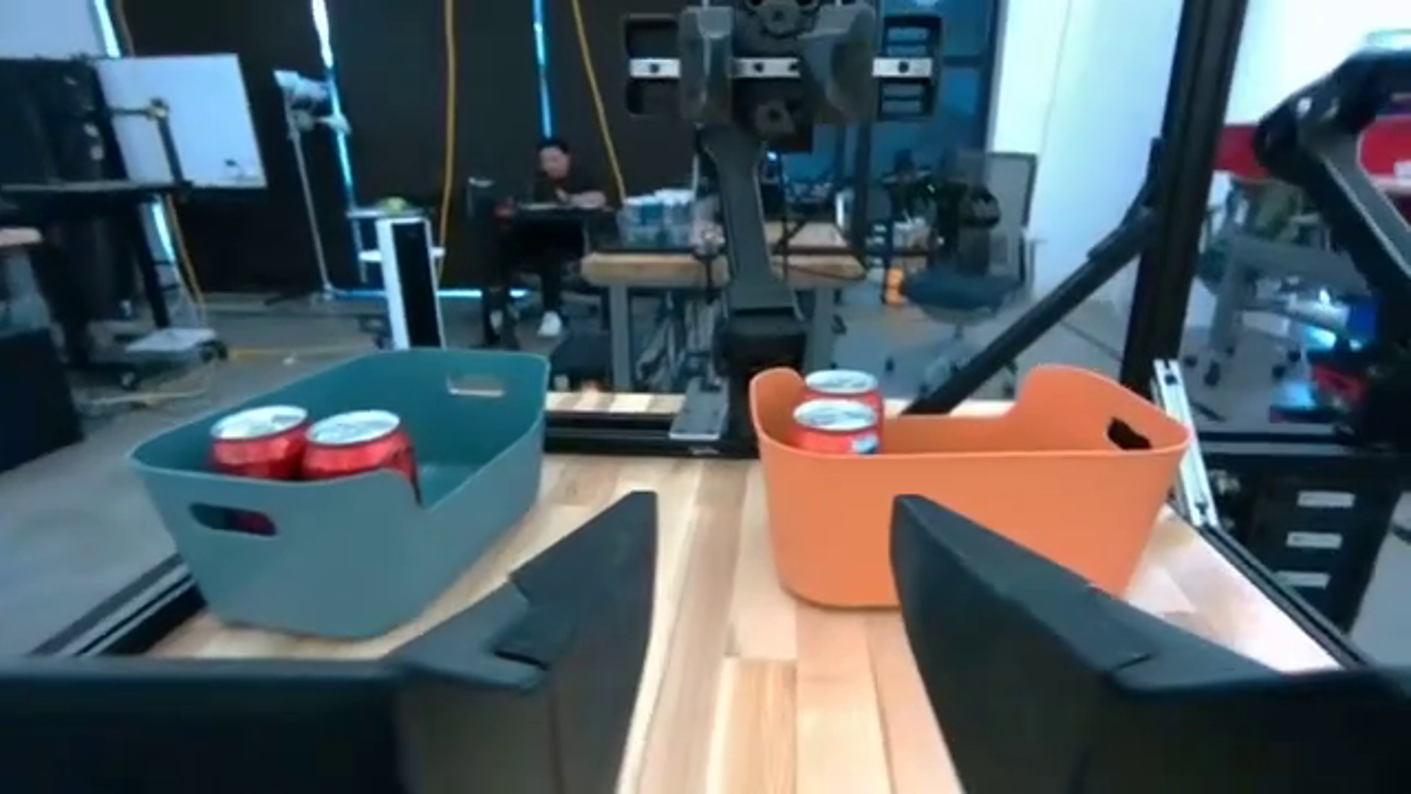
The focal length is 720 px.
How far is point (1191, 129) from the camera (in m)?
0.589
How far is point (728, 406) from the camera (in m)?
0.725
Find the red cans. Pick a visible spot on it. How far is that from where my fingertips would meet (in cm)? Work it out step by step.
Where the fingertips would meet: pixel (778, 528), depth ≈ 11.0 cm
Red cans: pixel (318, 444), depth ≈ 45.7 cm
Forward = object depth − fingertip depth = 45.7 − 11.0 = 34.7 cm
Right of the fingertips ≈ -26.3 cm
Down from the fingertips ≈ 0.7 cm
Straight-line distance = √(forward² + right² + down²) = √(34.7² + (-26.3)² + 0.7²) = 43.5 cm
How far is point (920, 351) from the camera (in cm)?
373.1
